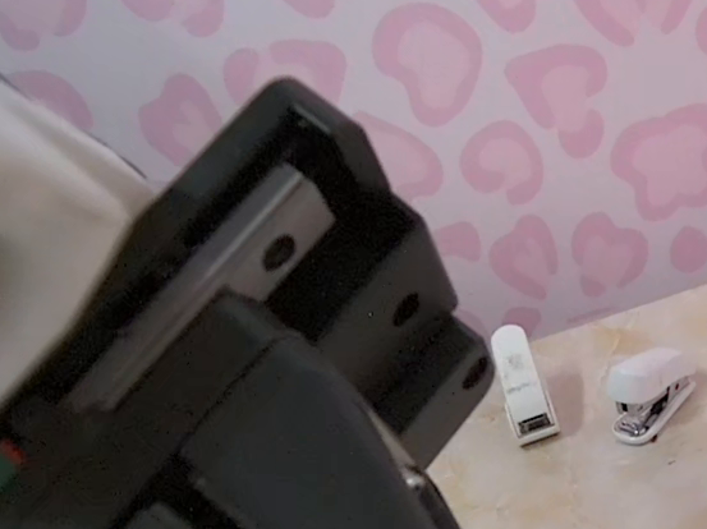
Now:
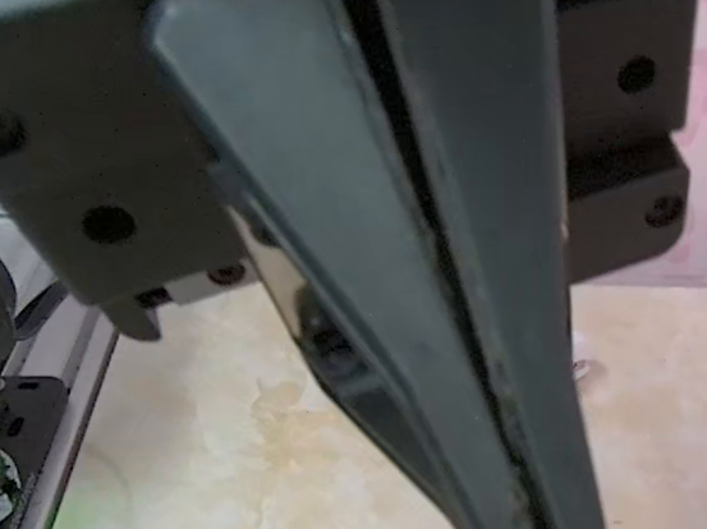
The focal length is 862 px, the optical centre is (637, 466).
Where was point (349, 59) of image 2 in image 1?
moved
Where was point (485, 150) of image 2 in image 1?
moved
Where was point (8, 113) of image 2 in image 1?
moved
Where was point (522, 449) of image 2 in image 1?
moved
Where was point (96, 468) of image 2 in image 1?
out of view
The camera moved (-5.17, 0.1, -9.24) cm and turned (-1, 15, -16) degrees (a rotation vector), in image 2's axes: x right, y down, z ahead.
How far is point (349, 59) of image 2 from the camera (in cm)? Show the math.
Same point in image 1: it moved, so can't triangulate
Depth by eye ≈ 9.4 cm
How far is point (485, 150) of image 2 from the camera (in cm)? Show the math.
Same point in image 1: it moved, so can't triangulate
Depth by eye ≈ 9.5 cm
